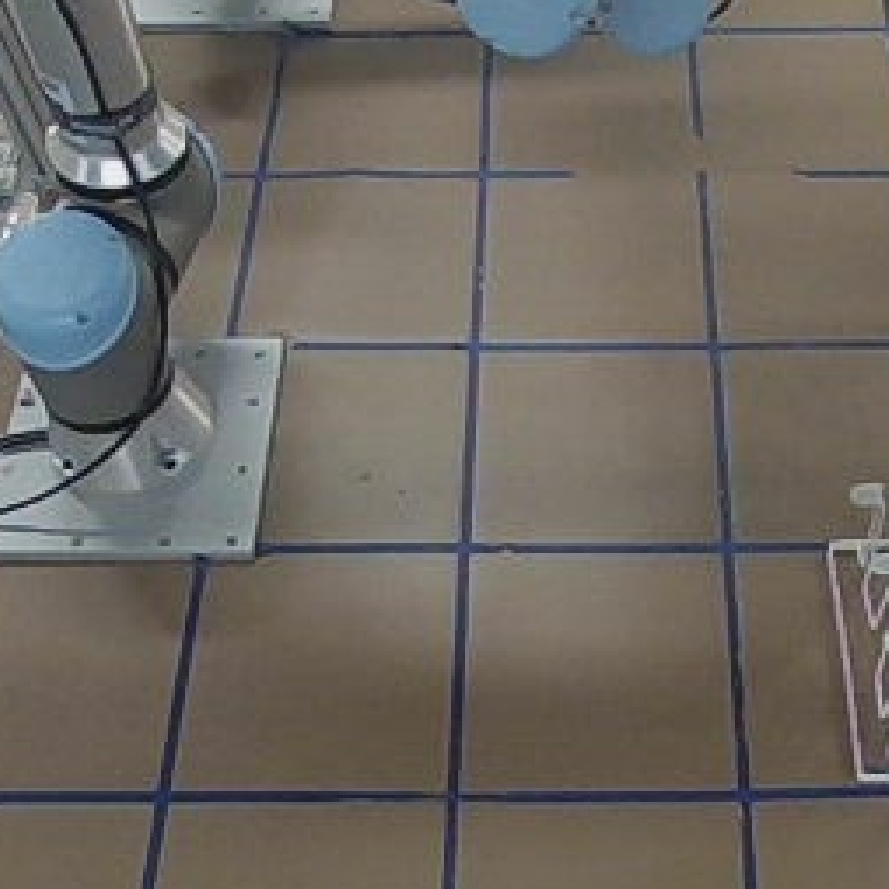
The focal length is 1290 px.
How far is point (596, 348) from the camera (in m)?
1.294
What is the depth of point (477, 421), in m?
1.249
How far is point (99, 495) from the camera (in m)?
1.186
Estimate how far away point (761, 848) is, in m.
1.036
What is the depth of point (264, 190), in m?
1.402
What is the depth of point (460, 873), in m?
1.028
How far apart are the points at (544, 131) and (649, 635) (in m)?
0.651
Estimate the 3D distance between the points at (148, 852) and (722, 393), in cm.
67.2
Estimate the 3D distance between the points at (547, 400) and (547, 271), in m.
0.168
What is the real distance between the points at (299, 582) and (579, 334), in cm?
38.5
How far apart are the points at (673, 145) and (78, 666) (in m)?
0.846
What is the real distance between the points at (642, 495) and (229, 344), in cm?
44.2
